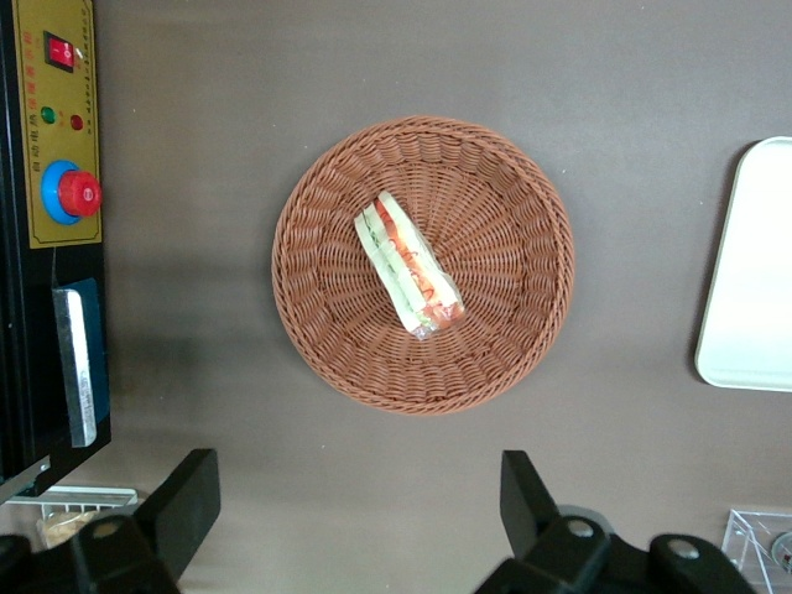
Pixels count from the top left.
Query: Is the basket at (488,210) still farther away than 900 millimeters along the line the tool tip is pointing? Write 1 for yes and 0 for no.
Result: 0
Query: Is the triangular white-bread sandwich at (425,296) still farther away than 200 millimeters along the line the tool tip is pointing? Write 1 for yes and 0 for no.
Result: 1
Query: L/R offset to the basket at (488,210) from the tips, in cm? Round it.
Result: 11 to the right
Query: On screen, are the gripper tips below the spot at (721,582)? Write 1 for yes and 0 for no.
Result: 0
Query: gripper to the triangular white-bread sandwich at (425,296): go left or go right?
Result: right
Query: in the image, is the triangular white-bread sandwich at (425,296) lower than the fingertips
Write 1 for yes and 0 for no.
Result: 0
